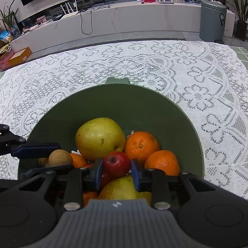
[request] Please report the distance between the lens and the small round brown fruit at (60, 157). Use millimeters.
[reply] It's roughly 150 millimeters from the lens.
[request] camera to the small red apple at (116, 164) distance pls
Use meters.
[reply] Approximately 0.140 meters.
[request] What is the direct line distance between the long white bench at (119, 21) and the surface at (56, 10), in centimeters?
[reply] My estimate is 88.4 centimeters.
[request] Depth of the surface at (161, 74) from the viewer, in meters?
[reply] It's 0.313 meters away.
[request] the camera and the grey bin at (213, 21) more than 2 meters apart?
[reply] No
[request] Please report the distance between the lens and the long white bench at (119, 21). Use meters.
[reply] It's 1.316 meters away.
